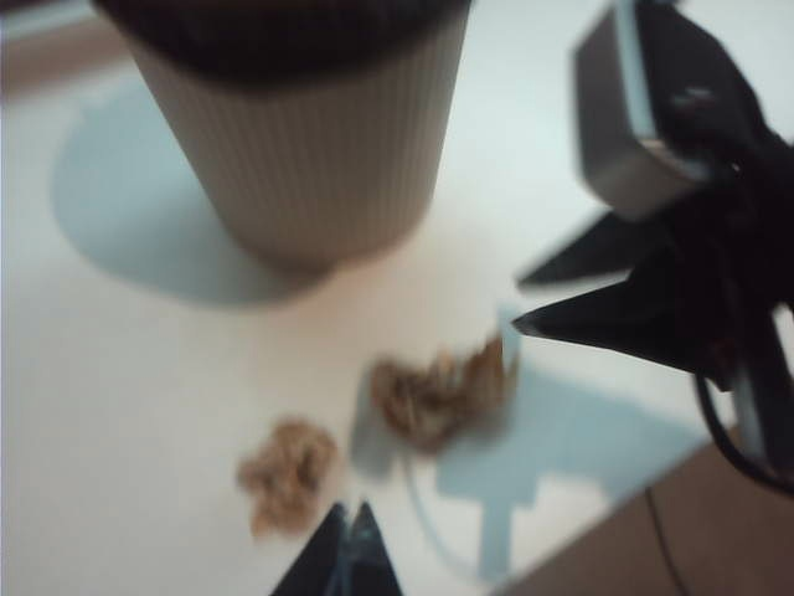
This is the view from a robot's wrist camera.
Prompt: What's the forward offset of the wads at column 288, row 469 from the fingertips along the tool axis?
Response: Around 17.9 centimetres forward.

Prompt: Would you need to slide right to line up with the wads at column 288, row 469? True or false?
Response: False

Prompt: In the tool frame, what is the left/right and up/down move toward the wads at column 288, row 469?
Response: Move the gripper 6.3 centimetres left and 17.2 centimetres down.

